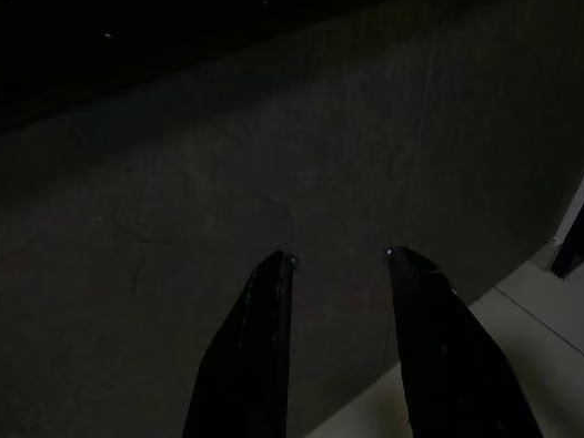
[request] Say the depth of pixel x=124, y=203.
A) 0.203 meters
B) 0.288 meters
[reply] B) 0.288 meters
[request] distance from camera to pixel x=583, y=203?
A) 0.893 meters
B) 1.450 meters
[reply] A) 0.893 meters
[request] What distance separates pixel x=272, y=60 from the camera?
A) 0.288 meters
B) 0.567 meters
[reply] A) 0.288 meters
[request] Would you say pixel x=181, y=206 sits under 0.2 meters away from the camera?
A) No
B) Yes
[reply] A) No
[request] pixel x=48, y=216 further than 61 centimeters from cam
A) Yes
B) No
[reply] B) No
